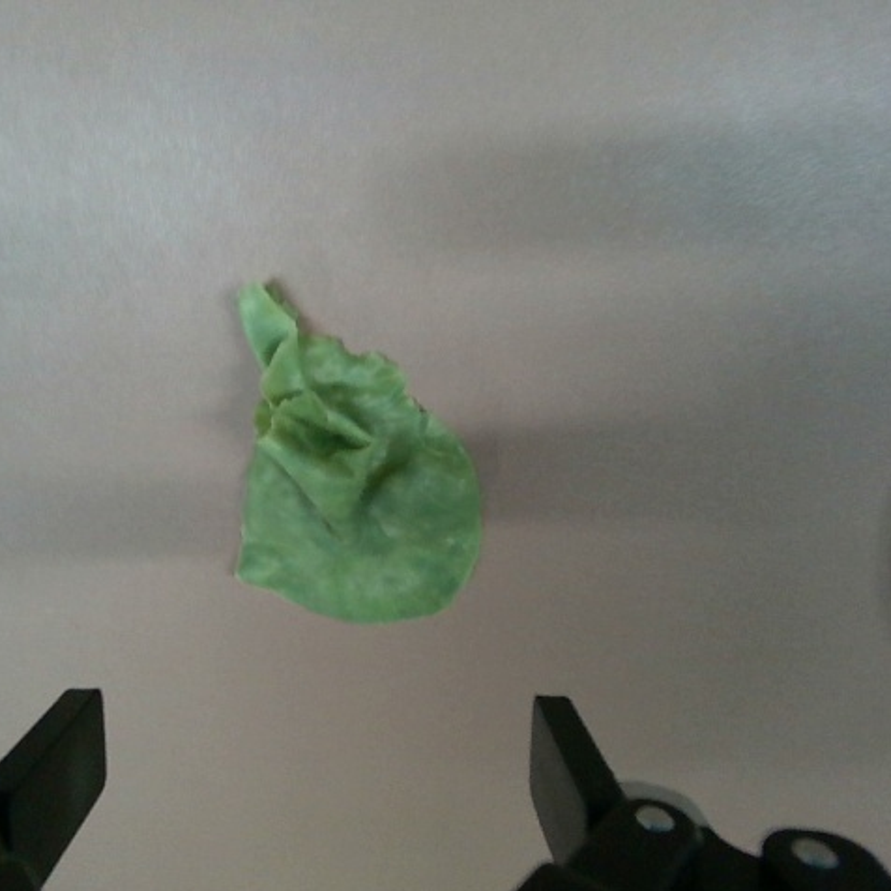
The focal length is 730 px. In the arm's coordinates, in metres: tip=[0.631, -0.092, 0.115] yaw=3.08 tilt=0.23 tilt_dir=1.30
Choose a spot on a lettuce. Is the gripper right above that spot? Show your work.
Lettuce: pixel (356, 491)
Spot straight below the gripper: (350, 535)
Gap right in the picture: about 0.003 m
Gap up in the picture: about 0.019 m
Picture right, in the arm's axes = (cos(yaw), sin(yaw)) = (cos(3.08), sin(3.08)) = (-0.998, 0.062)
Picture up, in the arm's axes = (-sin(yaw), cos(yaw)) = (-0.062, -0.998)
Move = gap right * picture right + gap up * picture up = 0.003 * (-0.998, 0.062) + 0.019 * (-0.062, -0.998) = (-0.004, -0.019) m
Target = tip + move = (0.631, -0.092) + (-0.004, -0.019) = (0.627, -0.111) m
Distance to move = sqrt((-0.004)^2 + (-0.019)^2) = 0.019 m
Lined up (within 0.02 m)? 0.019 < 0.02, so yes
